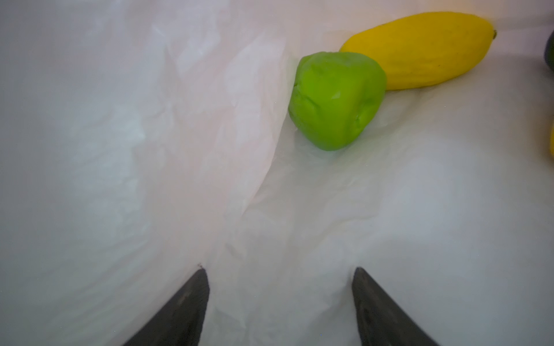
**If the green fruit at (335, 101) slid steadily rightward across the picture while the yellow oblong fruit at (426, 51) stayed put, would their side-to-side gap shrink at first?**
Yes

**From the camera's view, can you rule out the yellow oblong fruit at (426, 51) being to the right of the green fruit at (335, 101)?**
No

